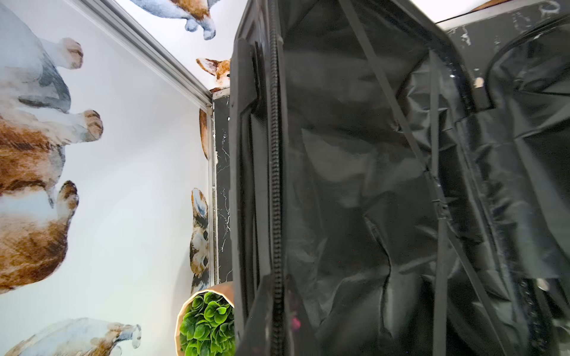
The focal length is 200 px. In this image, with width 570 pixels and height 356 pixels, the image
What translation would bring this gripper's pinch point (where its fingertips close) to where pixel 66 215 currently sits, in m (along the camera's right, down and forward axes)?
(-0.280, 0.001, 0.167)

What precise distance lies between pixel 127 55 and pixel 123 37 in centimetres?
2.9

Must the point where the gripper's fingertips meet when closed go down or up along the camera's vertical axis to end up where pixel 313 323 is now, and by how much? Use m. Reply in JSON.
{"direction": "down", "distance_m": 0.102}

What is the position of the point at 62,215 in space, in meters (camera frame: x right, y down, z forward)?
(-0.282, 0.051, 0.258)

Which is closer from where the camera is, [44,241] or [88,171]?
[44,241]

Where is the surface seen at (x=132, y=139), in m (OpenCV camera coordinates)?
(-0.273, -0.061, 0.372)

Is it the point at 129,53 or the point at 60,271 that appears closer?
the point at 60,271

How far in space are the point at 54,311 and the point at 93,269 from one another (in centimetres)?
5.3

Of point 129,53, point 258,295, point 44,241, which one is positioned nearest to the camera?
point 258,295

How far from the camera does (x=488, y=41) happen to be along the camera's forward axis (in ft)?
1.282

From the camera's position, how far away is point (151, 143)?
41.1 centimetres

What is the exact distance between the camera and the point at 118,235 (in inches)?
12.56

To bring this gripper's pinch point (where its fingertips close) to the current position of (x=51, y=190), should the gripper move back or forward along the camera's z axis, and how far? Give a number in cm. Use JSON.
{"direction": "forward", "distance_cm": 15.7}

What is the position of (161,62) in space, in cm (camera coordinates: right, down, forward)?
(-26.9, -23.7, 45.3)

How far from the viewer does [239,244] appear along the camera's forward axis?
10.7cm

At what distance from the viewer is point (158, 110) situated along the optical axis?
0.442m

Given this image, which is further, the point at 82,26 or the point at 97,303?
the point at 82,26

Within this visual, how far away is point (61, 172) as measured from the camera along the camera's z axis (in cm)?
26.4

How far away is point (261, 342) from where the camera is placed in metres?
0.059

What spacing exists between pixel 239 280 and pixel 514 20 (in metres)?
0.642

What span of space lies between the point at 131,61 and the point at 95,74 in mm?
88

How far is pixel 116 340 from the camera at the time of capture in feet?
0.962

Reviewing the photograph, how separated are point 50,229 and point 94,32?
0.994 feet

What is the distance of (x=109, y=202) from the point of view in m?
0.316

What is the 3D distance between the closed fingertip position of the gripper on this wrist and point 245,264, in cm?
2.2

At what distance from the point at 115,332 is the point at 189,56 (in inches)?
20.41

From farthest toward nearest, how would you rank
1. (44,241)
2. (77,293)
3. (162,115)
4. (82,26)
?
1. (162,115)
2. (82,26)
3. (77,293)
4. (44,241)
